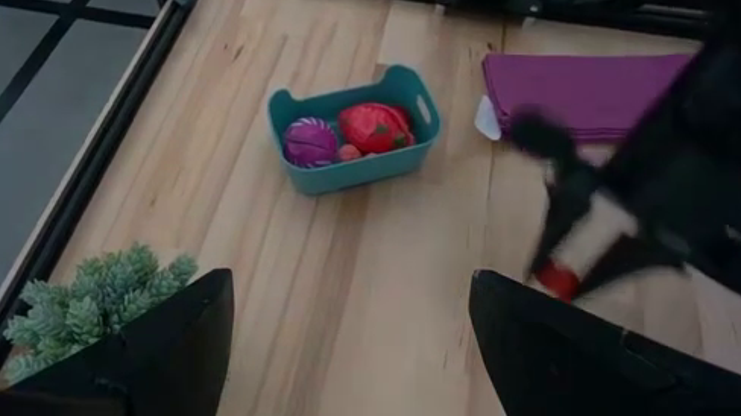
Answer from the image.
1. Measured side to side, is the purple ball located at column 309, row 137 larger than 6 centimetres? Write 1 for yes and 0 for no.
0
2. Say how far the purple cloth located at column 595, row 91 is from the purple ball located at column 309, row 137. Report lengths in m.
0.321 metres
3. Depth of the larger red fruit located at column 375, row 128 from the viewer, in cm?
47.1 centimetres
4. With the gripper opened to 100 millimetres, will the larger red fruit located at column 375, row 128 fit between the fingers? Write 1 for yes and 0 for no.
1
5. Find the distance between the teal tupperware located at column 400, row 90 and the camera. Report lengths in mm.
497 millimetres
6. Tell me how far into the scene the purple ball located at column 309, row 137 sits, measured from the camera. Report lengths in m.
0.465 metres
